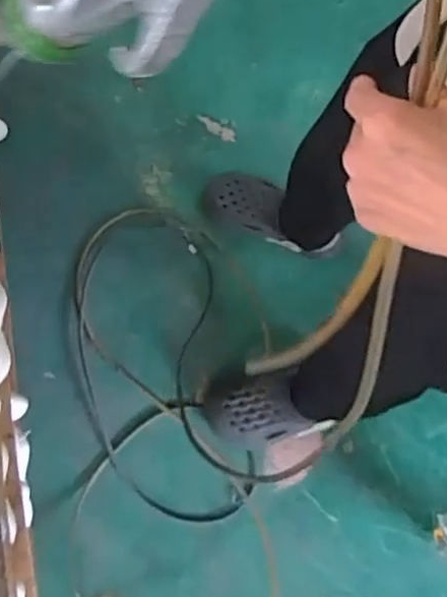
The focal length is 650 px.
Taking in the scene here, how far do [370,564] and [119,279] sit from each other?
68.9cm

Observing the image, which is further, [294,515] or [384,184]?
[294,515]

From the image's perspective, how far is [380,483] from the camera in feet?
4.546

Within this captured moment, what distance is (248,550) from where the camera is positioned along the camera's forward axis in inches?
51.88

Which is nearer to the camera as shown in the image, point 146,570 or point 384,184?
point 384,184

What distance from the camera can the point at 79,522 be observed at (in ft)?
4.126

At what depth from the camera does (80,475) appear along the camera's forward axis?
50.51 inches

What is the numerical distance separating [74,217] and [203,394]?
439 mm

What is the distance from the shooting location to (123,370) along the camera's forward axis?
1.331m

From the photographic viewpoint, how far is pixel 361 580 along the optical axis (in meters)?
1.338

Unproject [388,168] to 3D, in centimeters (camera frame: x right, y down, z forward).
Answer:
(8.9, -7.3, 36.5)

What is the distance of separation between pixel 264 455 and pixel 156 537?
9.82 inches

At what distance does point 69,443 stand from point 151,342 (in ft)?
0.821

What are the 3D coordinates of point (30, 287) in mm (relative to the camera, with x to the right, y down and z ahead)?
(-398, -24, 1308)

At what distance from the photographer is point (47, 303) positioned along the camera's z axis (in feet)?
4.334

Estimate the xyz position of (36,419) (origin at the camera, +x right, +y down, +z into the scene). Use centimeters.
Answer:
(-36.8, 22.9, 127.7)

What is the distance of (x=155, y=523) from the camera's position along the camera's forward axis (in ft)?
4.261

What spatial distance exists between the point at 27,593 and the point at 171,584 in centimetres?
41.2

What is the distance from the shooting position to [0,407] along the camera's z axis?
92.7 centimetres

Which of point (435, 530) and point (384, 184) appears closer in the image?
point (384, 184)

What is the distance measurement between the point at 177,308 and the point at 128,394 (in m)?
0.196
